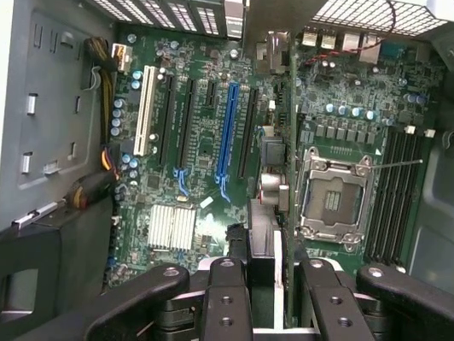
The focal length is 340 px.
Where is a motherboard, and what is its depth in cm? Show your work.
Position in the image: (208, 133)
Edges: (121, 156), (425, 166)
Span in pixels = √((425 - 121)² + (166 - 156)²) = 304 px
Physical span ≈ 30.5 cm
Distance from the camera = focal length · physical span / span in pixels = 340 · 30.5 / 304 = 34.1 cm
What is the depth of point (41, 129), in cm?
22.8
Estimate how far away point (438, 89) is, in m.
0.336
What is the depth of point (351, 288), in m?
0.106
